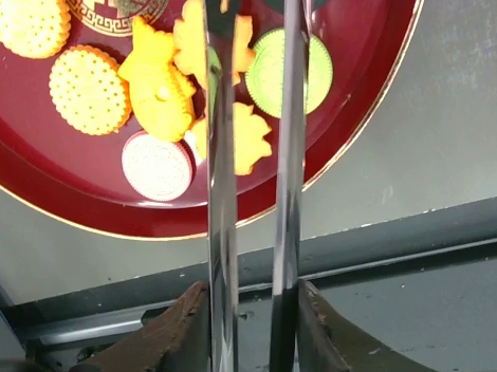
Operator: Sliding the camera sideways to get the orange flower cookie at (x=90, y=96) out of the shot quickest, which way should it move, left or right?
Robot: right
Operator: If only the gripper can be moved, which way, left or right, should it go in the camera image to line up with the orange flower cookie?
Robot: left
